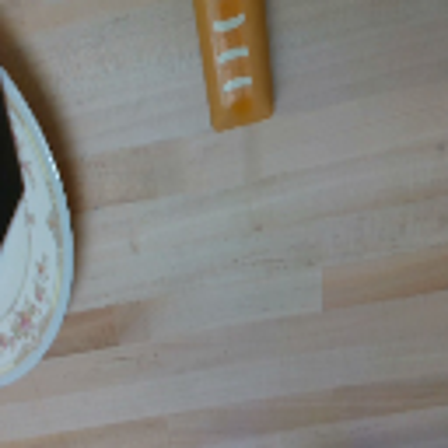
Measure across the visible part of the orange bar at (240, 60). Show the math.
Physical size ≈ 3.6 cm
Edges: (204, 65), (267, 58)
Size in the image = √((267 - 204)² + (65 - 58)²) = 63 px
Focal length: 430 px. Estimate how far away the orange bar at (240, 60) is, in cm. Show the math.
Depth = focal length × physical size / size in the image = 430 × 3.6 / 63 = 24.6 cm
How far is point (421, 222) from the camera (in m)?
0.29
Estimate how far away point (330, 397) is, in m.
0.34
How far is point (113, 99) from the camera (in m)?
0.27
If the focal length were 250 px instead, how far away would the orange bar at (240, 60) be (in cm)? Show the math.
Depth = focal length × physical size / size in the image = 250 × 3.6 / 63 = 14.3 cm
